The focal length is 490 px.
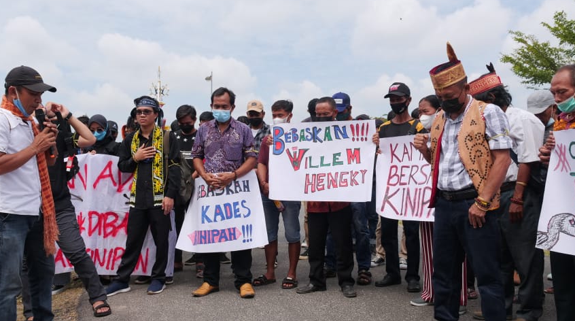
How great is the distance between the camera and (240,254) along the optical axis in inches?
216

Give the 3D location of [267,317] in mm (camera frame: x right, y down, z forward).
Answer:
(-185, 1445, 4446)

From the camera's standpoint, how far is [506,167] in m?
3.46

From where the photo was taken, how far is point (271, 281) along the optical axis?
5760mm

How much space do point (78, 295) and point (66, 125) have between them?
2.07 metres

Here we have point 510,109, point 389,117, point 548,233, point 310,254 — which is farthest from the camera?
point 389,117

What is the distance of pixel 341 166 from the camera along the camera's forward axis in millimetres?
5648

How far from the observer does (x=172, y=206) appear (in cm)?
547

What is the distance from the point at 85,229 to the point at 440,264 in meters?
4.21

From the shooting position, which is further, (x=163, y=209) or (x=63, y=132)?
(x=163, y=209)

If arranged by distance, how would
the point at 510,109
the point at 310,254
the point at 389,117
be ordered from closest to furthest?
1. the point at 510,109
2. the point at 310,254
3. the point at 389,117

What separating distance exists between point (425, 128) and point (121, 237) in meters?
3.85

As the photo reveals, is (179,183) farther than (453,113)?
Yes

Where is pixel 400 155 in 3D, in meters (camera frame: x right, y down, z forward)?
(1.28, -0.06, 5.57)

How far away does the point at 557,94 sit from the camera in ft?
12.4

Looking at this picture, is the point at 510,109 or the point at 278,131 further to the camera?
the point at 278,131

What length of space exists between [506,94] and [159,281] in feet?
13.4

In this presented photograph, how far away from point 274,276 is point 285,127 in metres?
1.82

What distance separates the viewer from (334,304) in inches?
191

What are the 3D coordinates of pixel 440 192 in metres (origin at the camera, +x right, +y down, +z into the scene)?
(1.18, 0.25, 3.80)

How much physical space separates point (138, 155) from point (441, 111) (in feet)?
10.8

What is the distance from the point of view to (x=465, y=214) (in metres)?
3.58

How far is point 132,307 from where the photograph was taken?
190 inches
